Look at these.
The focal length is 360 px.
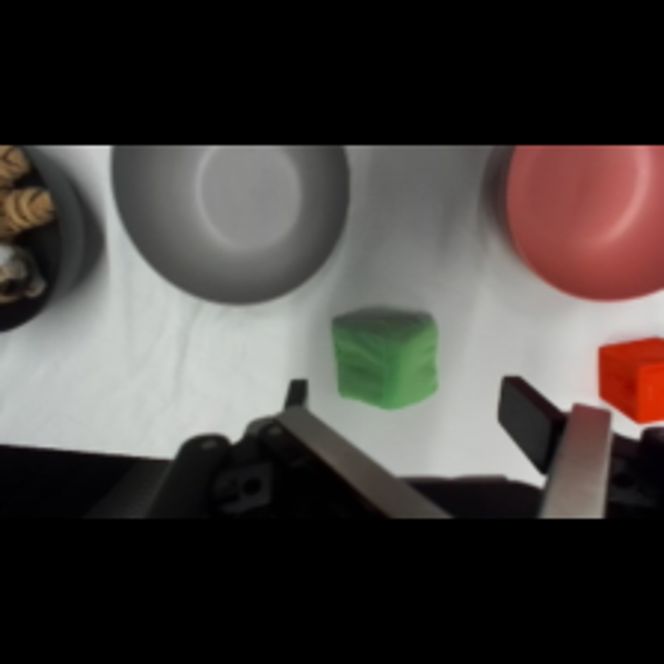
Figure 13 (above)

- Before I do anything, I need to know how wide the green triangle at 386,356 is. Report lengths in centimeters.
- ~10 centimetres
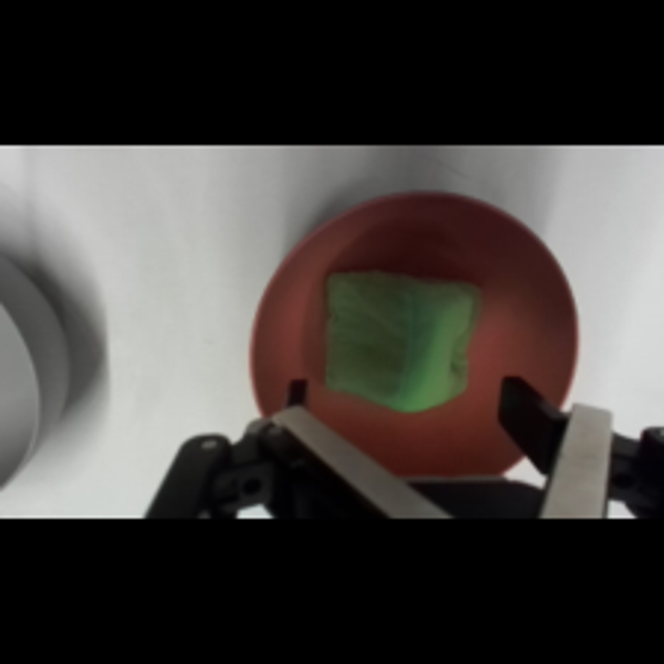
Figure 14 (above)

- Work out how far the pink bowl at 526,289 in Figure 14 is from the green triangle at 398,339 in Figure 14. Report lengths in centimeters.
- ~8 centimetres
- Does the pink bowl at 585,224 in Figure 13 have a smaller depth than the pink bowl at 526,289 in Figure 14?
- no
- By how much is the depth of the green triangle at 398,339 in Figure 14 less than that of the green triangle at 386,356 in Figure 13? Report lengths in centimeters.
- 10 centimetres
